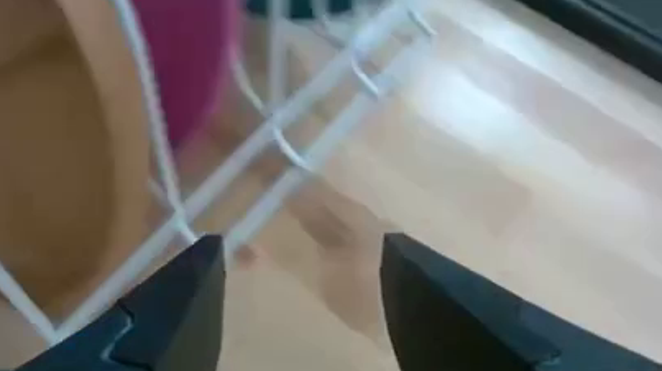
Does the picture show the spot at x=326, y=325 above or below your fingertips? Below.
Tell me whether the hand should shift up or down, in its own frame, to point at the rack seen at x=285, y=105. Down.
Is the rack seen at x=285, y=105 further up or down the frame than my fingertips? Up.
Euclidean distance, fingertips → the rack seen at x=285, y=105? ~21.3 cm.
